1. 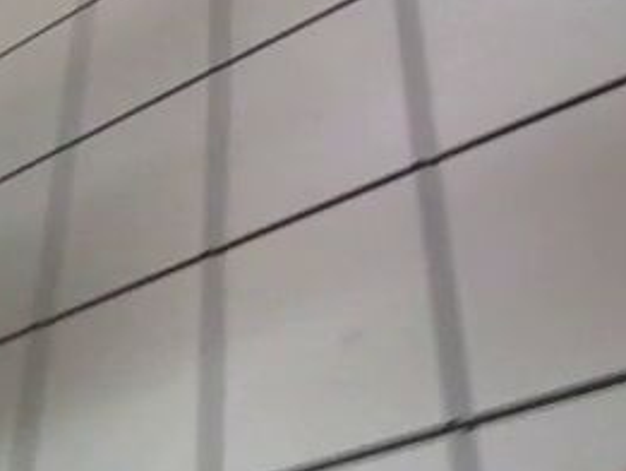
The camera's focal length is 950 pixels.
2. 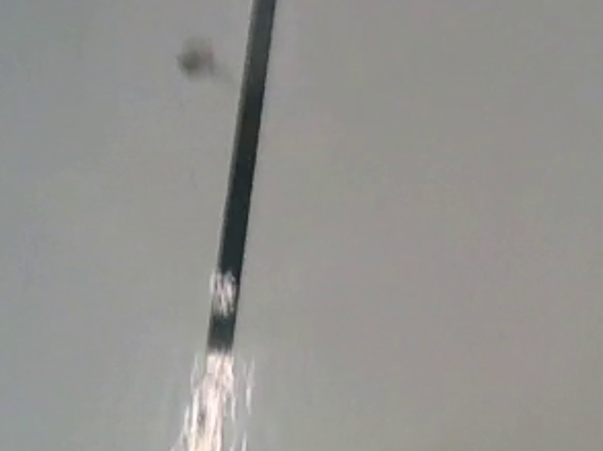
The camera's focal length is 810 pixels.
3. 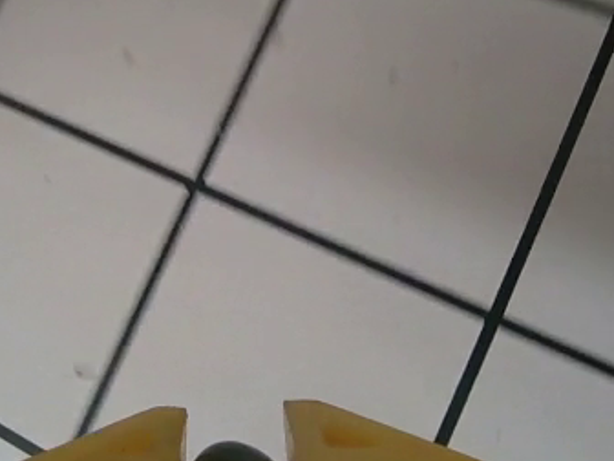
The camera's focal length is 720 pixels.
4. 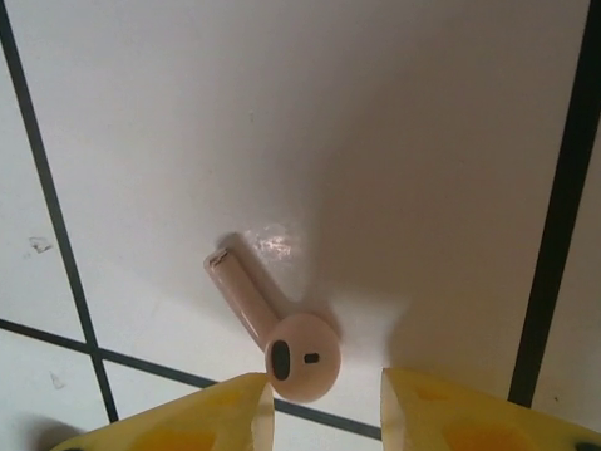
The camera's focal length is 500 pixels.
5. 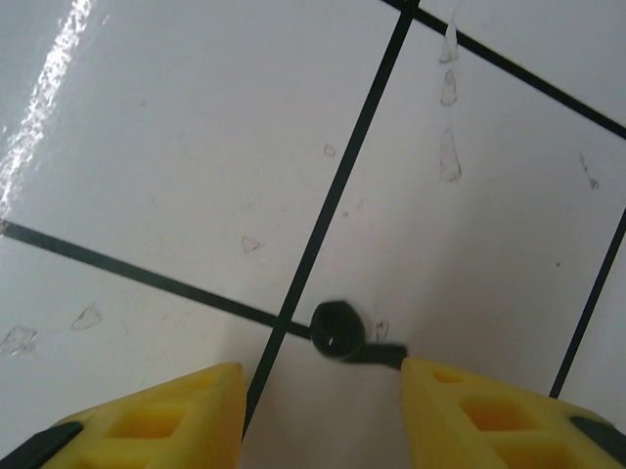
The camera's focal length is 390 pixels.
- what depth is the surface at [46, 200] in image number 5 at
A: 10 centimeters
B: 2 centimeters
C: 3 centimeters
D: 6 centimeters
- A
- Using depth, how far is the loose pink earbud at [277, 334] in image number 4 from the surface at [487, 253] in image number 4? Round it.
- 4 centimeters
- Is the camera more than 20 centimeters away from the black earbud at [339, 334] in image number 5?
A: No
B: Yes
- A
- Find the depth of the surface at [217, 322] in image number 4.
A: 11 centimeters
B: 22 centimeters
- A
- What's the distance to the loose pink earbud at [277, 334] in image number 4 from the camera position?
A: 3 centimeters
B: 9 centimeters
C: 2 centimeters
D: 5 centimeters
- B
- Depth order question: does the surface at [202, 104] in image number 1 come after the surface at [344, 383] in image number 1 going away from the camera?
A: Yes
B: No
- A
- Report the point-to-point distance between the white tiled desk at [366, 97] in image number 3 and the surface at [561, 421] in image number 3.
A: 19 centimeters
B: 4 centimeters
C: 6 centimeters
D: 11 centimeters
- D
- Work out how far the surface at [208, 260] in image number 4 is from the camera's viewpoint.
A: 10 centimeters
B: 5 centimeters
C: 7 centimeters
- A
